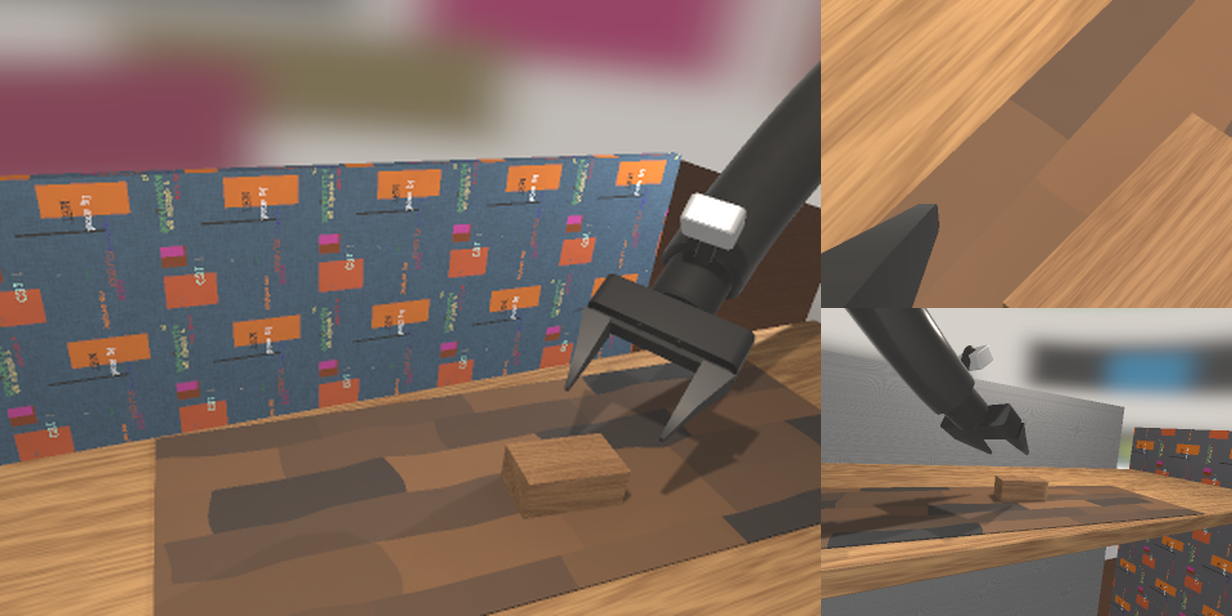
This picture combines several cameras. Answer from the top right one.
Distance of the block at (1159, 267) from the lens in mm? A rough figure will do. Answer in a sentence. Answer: From the look of it, the block at (1159, 267) is 200 mm from the camera.
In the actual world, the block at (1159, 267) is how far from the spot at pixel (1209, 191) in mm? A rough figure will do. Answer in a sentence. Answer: The straight-line distance between the block at (1159, 267) and the spot at pixel (1209, 191) is 31 mm.
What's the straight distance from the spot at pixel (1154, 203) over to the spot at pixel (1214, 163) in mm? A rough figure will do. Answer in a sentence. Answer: The spot at pixel (1154, 203) and the spot at pixel (1214, 163) sit about 25 mm from each other.
